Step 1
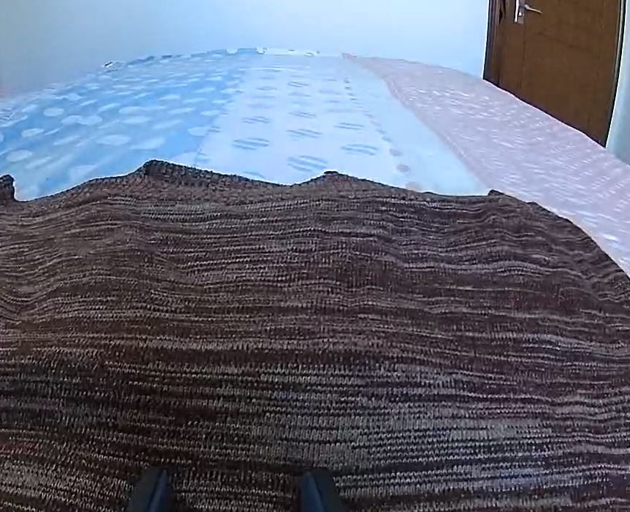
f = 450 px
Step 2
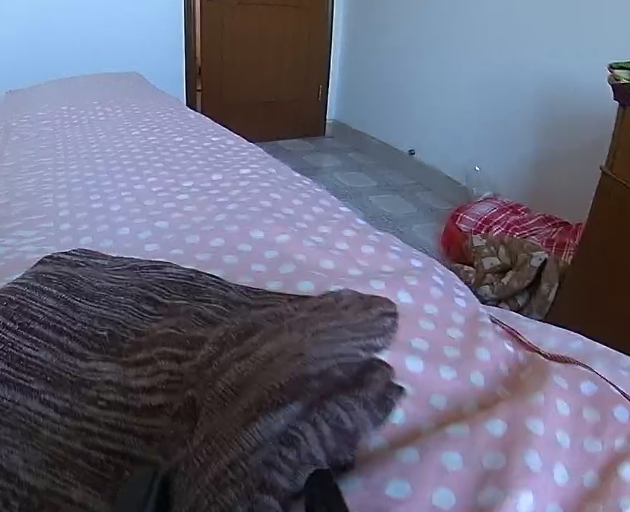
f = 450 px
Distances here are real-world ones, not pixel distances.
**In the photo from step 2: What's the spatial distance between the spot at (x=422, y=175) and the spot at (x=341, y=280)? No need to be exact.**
205 cm

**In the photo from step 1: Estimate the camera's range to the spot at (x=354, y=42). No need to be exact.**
202 cm

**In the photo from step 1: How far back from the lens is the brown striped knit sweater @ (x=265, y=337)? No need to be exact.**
15 cm

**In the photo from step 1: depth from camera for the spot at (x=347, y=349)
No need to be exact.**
14 cm

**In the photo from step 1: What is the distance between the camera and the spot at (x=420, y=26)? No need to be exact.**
198 cm

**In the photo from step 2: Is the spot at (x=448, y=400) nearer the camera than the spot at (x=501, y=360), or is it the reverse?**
The spot at (x=448, y=400)

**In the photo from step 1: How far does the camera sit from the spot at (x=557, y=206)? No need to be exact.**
33 cm

